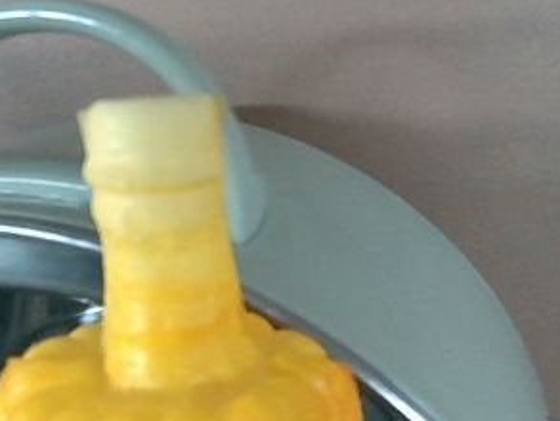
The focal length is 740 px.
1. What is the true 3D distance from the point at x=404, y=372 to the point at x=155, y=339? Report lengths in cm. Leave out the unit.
5.1
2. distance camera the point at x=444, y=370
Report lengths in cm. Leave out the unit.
13.4
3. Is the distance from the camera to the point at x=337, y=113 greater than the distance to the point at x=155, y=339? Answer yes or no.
yes
